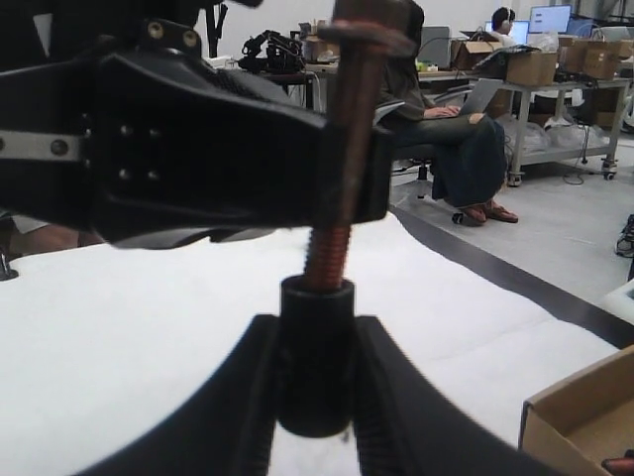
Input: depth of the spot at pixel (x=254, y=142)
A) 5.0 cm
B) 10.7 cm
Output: B)
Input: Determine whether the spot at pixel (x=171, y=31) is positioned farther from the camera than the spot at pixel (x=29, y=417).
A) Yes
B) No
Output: B)
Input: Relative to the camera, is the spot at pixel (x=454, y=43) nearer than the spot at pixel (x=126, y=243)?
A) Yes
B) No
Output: B)
